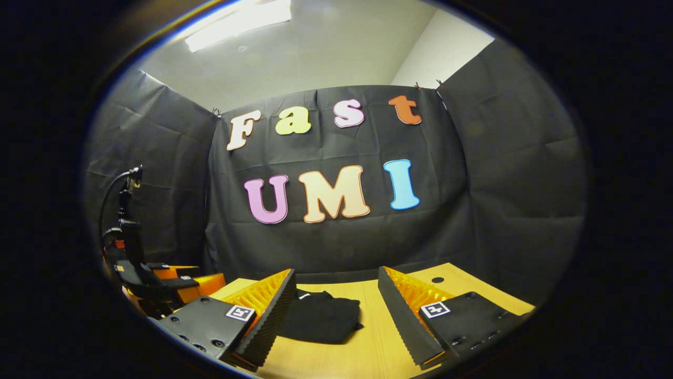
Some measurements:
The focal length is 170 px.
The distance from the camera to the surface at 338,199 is 91 cm.
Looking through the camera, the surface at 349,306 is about 49 cm away.
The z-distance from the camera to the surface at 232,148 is 99 cm.
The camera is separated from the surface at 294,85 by 173 cm.
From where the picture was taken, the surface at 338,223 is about 90 cm away.
